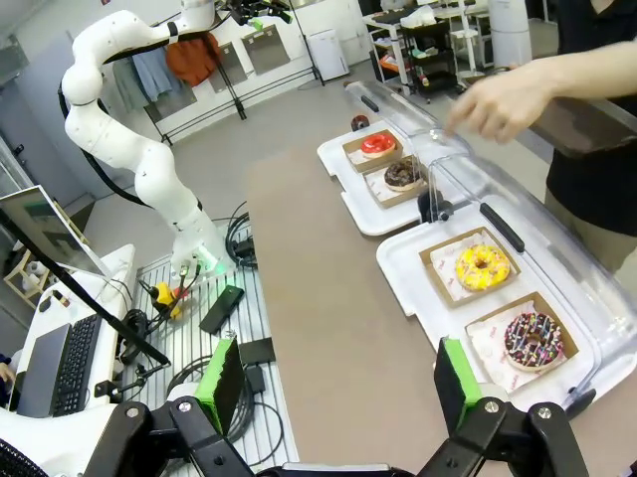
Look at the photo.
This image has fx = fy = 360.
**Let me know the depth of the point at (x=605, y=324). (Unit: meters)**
about 0.320 meters

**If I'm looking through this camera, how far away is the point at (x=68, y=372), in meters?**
about 0.851 meters

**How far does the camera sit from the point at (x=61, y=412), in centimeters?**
about 73.9 centimeters

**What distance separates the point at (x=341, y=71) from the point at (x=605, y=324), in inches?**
about 167.6 inches

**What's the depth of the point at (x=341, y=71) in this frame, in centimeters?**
about 397.2 centimeters

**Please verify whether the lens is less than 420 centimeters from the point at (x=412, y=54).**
yep

